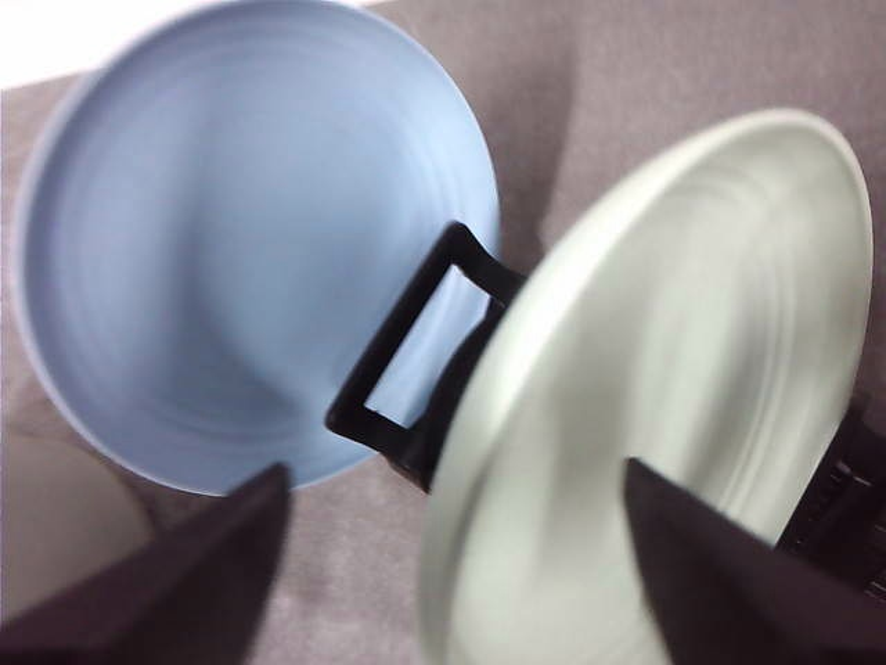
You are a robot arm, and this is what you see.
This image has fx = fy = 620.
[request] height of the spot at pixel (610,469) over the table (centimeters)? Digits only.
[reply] 11.6
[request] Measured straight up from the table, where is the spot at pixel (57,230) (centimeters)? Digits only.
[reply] 17.4
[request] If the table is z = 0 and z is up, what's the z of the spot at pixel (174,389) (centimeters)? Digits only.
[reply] 11.1
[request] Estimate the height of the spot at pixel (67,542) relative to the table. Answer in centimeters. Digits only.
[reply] 7.7
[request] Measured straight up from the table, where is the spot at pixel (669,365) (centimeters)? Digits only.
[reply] 10.9
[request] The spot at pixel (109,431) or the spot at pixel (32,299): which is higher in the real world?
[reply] spot at pixel (32,299)
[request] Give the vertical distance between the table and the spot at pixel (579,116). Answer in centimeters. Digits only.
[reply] 0.0
